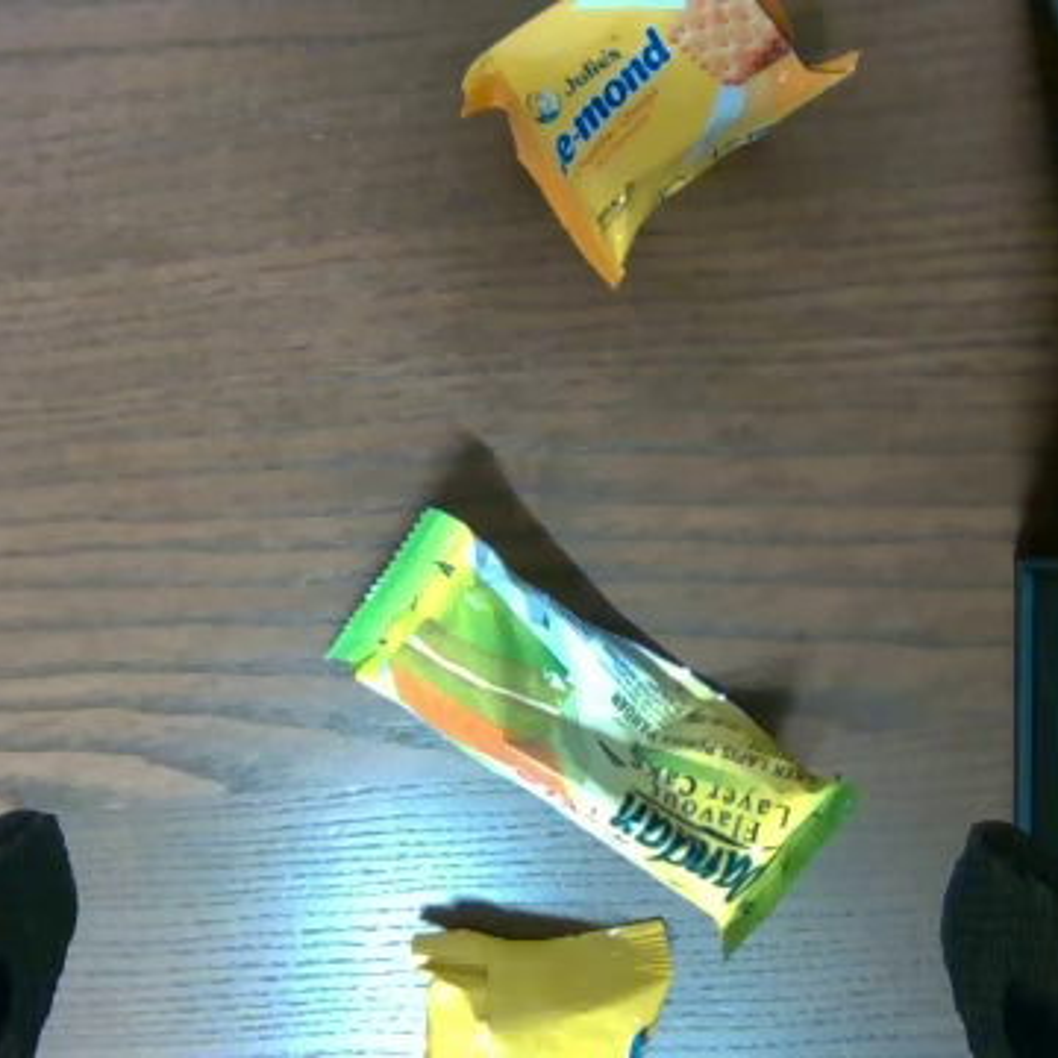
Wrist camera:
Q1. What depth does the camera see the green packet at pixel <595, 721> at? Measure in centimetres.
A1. 22.6 centimetres

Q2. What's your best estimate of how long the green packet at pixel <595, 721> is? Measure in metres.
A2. 0.117 metres

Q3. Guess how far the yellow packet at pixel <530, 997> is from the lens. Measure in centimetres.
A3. 22.8 centimetres

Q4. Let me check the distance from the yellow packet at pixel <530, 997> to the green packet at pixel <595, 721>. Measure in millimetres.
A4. 69 millimetres

